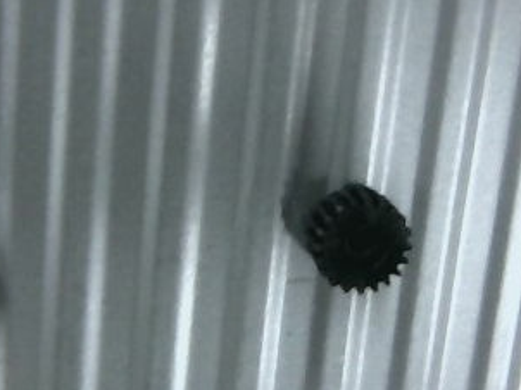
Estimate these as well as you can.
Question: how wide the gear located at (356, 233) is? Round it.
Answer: 0.02 m

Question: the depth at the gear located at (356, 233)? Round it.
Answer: 0.17 m

